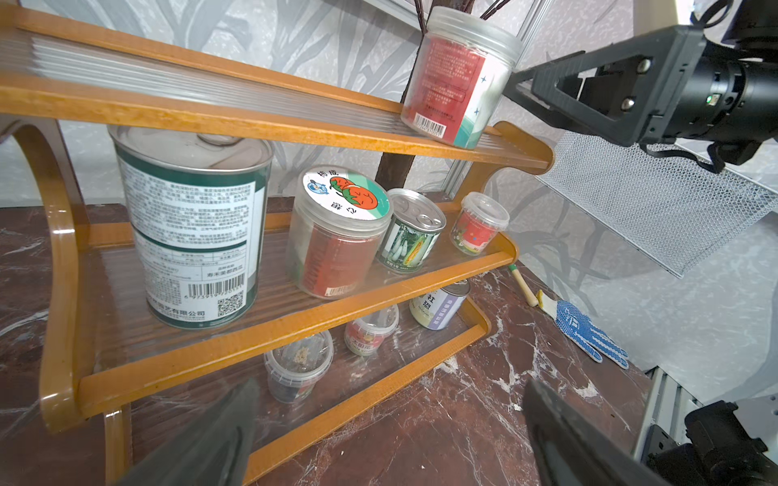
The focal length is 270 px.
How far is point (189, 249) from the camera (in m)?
0.152
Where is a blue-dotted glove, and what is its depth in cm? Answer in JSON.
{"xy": [573, 321], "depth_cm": 65.0}
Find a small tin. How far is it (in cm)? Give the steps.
Position in the image: (417, 225)
Edges: (406, 272), (418, 193)
Apparent size = sqrt((418 - 406)^2 + (272 - 193)^2) = 80 px
True size: about 9.1 cm
Depth = focal length * true size / apparent size = 270 * 9.1 / 80 = 30.7 cm
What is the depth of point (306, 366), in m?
0.276
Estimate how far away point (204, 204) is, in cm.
13.9
